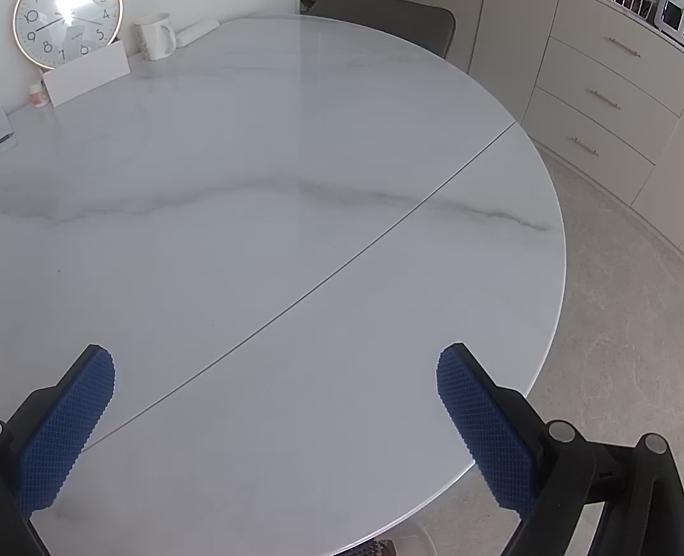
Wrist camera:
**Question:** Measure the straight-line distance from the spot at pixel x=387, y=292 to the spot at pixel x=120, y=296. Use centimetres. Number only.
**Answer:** 28.8

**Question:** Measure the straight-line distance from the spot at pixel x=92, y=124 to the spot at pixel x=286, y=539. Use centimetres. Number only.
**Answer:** 69.9

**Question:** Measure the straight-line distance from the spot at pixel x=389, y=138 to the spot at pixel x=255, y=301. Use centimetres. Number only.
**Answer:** 34.6

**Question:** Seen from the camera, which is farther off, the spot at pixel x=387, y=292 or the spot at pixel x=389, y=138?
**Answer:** spot at pixel x=389, y=138

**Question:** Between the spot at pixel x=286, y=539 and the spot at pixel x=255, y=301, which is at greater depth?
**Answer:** spot at pixel x=255, y=301

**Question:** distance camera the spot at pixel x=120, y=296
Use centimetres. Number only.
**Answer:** 37.7

